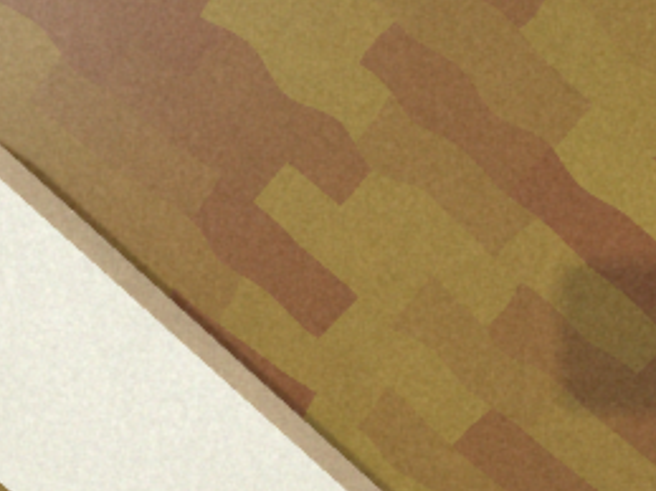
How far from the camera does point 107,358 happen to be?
0.561 feet

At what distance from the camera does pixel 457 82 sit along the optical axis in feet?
0.633

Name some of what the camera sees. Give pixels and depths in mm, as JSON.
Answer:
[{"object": "block", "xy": [105, 408], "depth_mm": 172}]

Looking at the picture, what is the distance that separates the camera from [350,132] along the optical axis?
0.192 metres

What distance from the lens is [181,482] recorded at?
0.575 ft
